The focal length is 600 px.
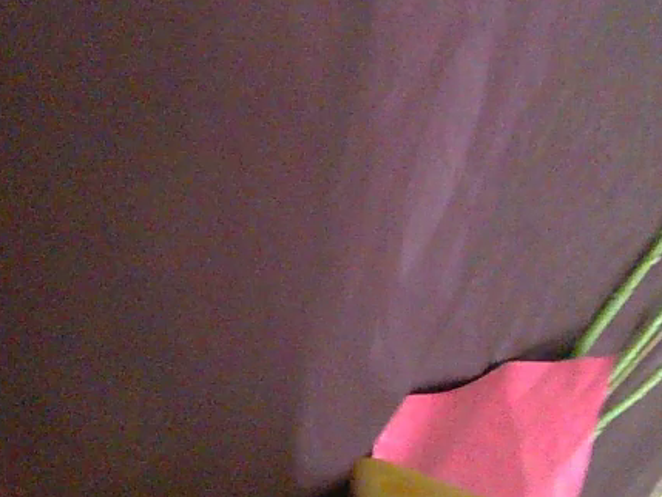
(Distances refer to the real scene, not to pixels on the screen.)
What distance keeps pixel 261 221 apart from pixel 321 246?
2.0 cm

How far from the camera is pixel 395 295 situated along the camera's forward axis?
0.160m

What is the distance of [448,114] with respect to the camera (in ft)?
0.492

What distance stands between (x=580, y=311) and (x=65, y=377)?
220 mm

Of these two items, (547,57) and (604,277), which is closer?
(547,57)

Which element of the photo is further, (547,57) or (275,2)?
(547,57)

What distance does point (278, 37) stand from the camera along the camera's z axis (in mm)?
107

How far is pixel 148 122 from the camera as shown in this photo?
0.095m

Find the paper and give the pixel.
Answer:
(502,428)

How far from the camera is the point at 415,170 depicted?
14.8 cm

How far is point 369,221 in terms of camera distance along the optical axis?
5.63 inches

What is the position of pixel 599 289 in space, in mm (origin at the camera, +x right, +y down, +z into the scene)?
(114, 18, 265)

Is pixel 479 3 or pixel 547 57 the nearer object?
pixel 479 3

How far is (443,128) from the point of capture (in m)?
0.150

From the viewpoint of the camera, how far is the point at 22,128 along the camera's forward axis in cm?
8.1

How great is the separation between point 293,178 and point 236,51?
0.029 metres

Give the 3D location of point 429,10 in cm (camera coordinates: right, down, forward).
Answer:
(2.1, -5.1, 13.3)
